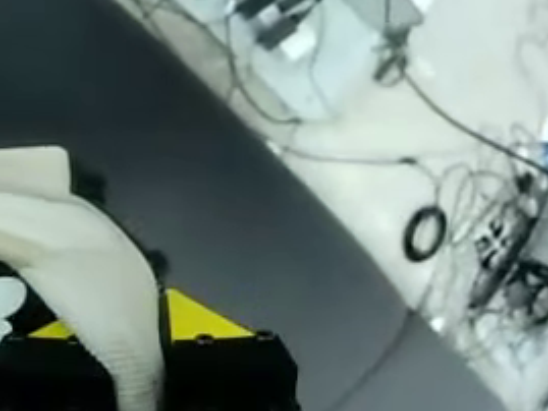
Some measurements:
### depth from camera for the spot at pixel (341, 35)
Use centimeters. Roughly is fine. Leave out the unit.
106

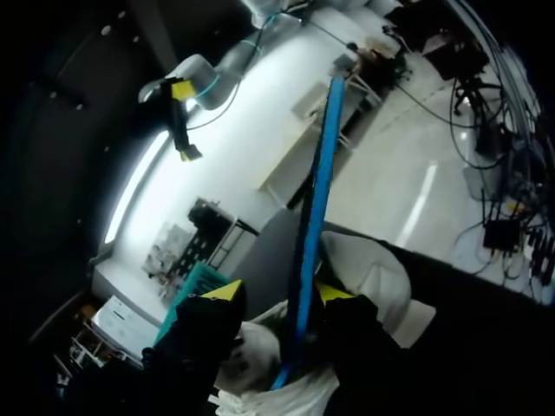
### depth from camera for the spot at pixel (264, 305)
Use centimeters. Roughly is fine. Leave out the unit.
35

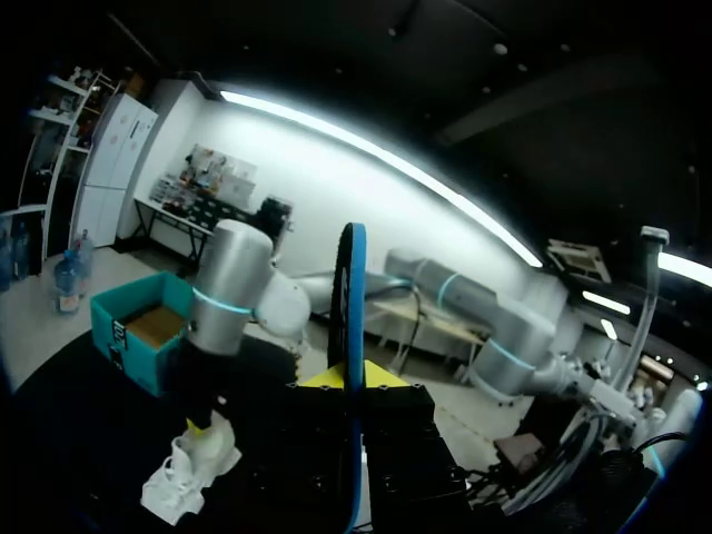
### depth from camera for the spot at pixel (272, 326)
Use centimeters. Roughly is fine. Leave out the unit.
33

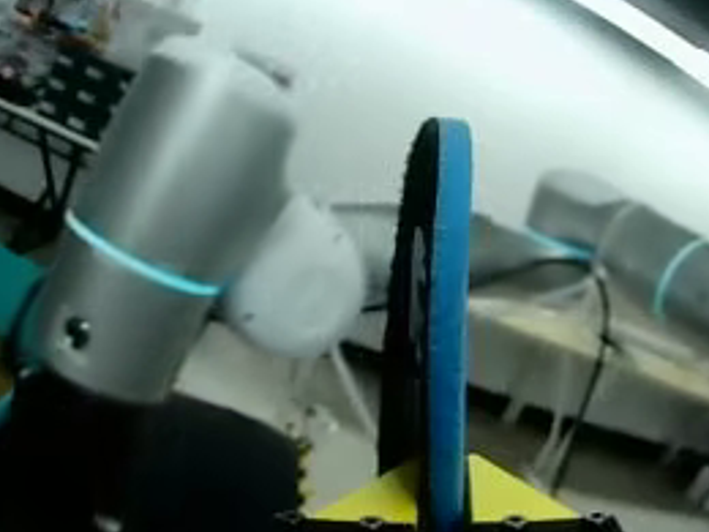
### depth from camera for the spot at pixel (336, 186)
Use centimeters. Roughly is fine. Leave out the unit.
314

